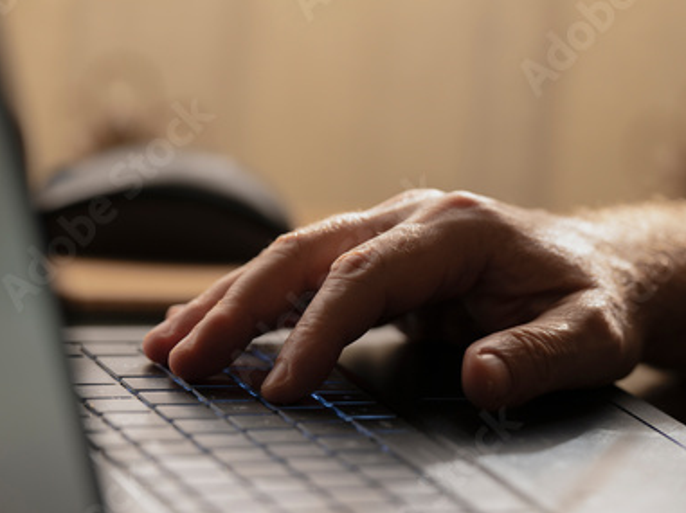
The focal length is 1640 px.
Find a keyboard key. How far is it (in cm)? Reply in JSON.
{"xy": [132, 366], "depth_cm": 42.6}
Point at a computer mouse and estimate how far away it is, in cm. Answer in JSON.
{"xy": [159, 207], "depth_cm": 68.8}
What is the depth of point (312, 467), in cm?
35.6
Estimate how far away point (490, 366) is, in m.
0.41
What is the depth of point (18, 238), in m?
0.31
